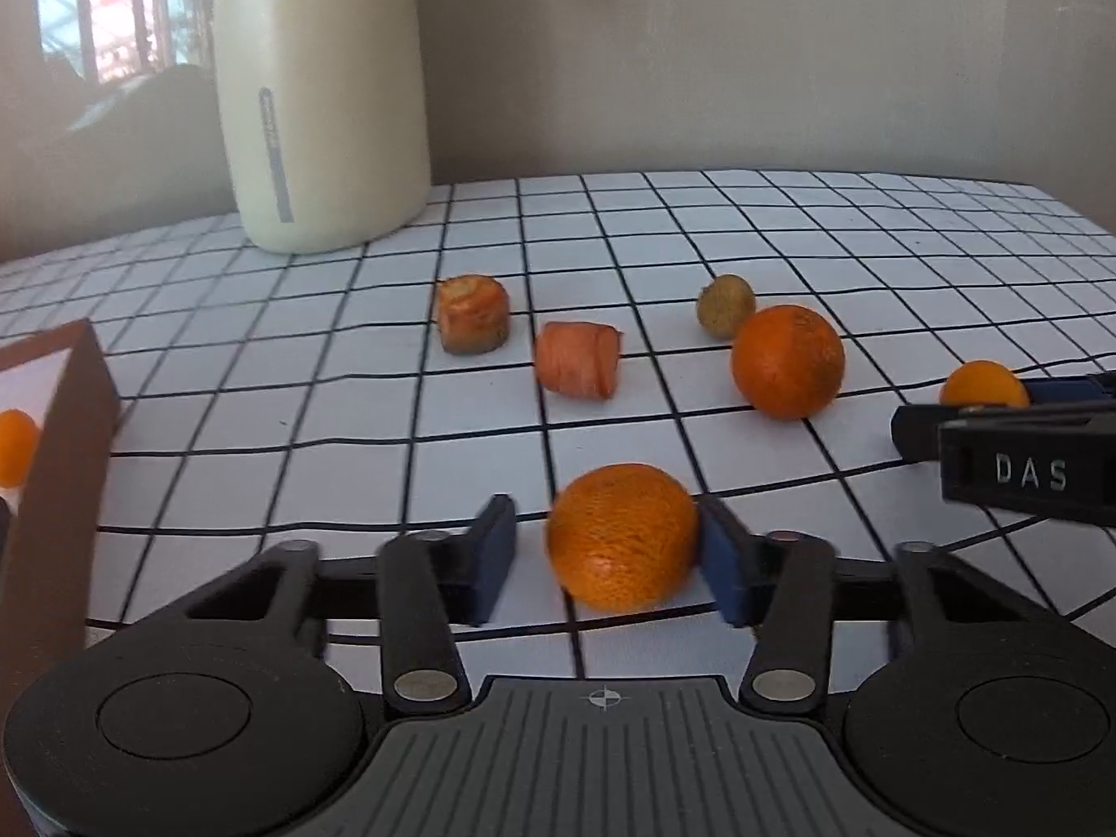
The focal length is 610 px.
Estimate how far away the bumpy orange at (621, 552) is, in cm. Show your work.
Physical span: about 3.8 cm
Edge pixels: (621, 464), (621, 612)
Span in the image = 612 - 464 = 148 px
Depth = focal length * physical span / span in the image = 610 * 3.8 / 148 = 15.7 cm
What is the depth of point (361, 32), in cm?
28.9
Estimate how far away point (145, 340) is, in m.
0.266
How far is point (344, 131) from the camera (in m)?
0.309
